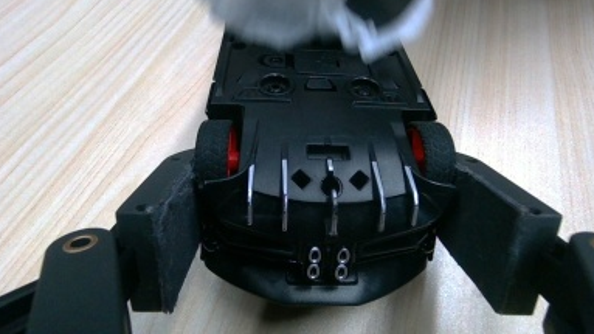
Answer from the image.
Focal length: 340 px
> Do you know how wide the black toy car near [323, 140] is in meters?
0.059
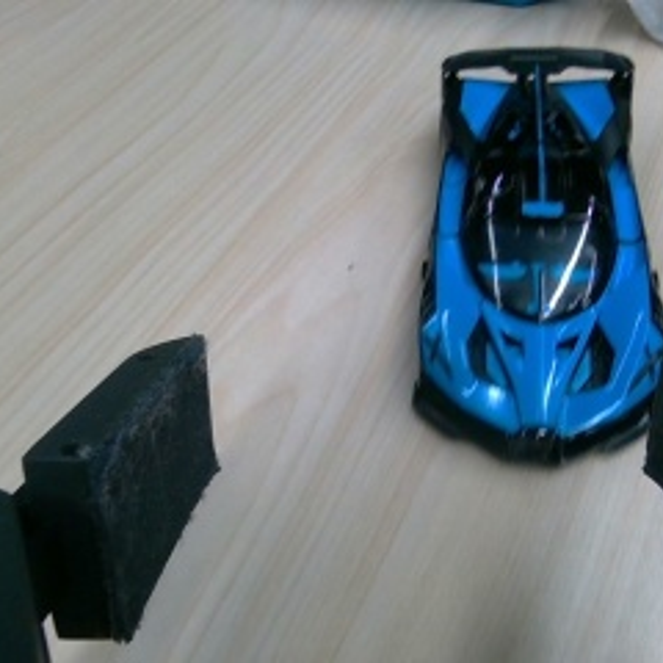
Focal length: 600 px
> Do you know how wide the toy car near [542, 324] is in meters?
0.063
